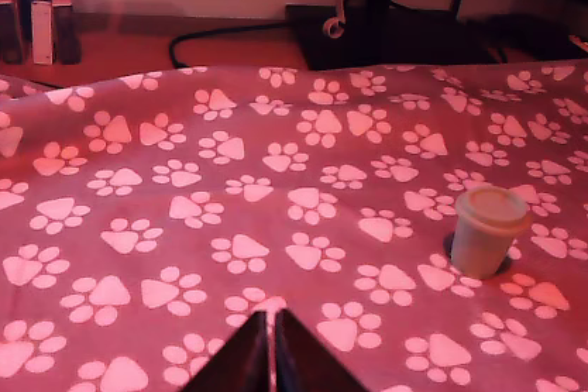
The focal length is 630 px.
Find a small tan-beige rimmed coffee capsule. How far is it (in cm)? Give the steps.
Location: (491, 212)
Opposite edges: (455, 266), (507, 190)
Size in pixels = sqrt((507 - 455)^2 + (266 - 190)^2) = 92 px
Actual size: about 4.5 cm
Depth = focal length * actual size / size in pixels = 630 * 4.5 / 92 = 30.8 cm
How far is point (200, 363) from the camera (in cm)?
26.3
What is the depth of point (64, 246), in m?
0.314
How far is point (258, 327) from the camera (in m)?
0.118
